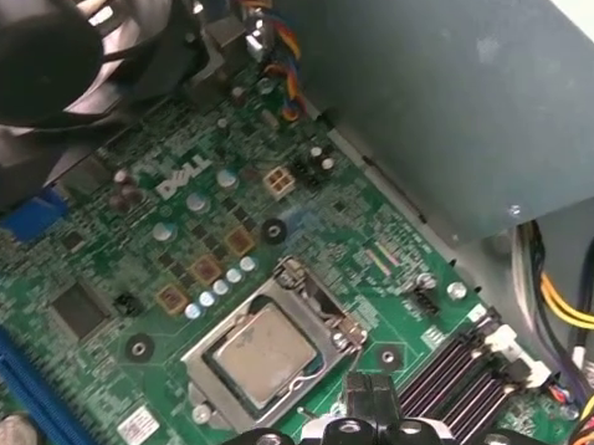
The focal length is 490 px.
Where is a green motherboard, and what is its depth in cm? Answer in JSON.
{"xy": [180, 240], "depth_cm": 21.7}
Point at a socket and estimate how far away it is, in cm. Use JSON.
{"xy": [199, 372], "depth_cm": 20.3}
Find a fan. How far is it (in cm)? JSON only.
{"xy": [32, 32], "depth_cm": 11.6}
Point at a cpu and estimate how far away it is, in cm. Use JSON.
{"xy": [266, 353], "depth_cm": 20.5}
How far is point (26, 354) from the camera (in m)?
0.200
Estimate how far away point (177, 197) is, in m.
0.221
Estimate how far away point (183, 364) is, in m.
0.206
